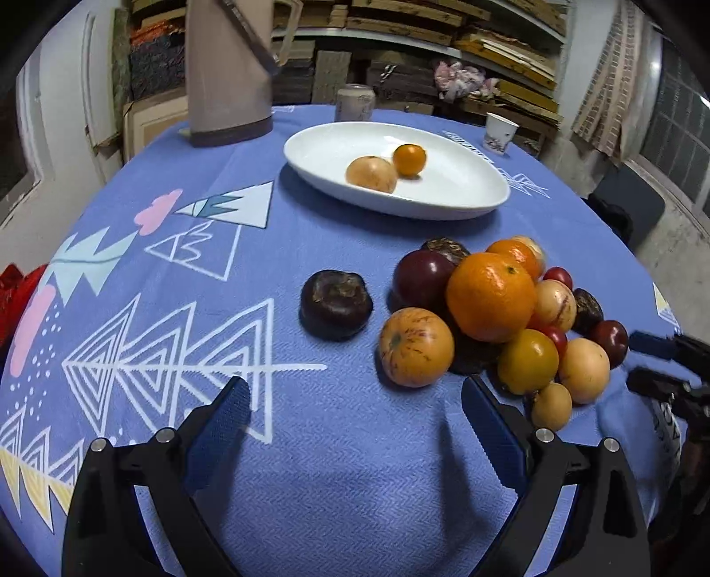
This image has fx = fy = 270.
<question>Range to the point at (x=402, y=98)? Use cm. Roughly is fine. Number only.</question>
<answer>110</answer>
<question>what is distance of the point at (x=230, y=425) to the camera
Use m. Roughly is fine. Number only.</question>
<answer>0.09</answer>
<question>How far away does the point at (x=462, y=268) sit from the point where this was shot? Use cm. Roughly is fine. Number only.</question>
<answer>12</answer>
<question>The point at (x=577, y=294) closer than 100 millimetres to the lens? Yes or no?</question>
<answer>No</answer>
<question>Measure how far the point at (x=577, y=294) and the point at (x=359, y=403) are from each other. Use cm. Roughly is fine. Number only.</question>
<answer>20</answer>
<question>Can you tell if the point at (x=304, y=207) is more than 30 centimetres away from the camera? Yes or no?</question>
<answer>No</answer>
